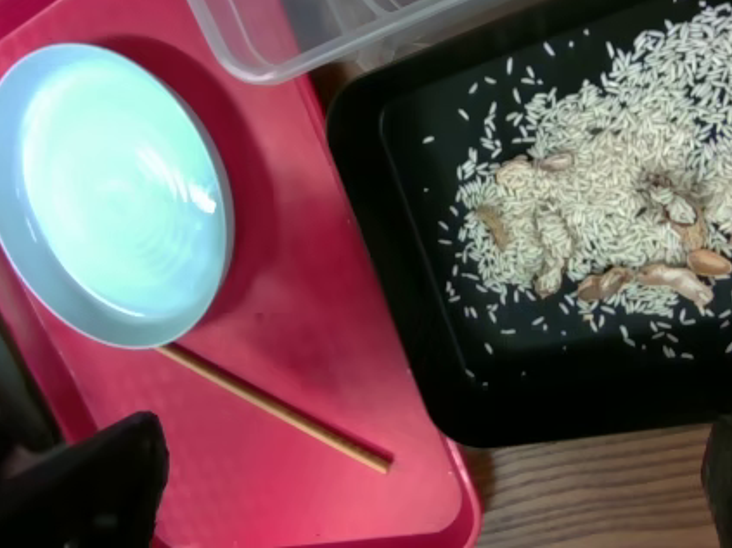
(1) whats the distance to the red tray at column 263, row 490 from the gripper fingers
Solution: 34.1 centimetres
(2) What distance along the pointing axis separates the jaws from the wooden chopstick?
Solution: 21.4 centimetres
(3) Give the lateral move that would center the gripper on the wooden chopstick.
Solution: left: 12.6 centimetres
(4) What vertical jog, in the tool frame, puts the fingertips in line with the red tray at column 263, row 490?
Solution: down: 24.7 centimetres
